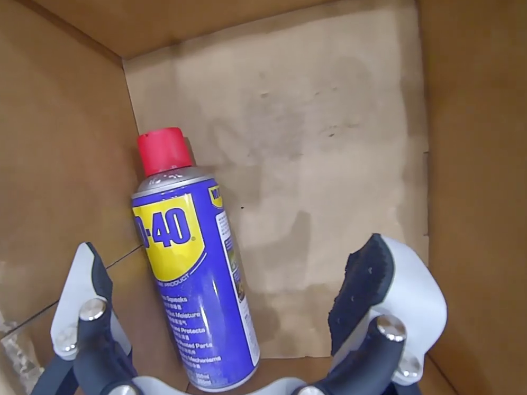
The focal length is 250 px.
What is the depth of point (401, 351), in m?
0.065
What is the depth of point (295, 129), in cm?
18.6
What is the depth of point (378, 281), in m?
0.078
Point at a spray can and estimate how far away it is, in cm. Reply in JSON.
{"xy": [181, 220], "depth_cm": 15.5}
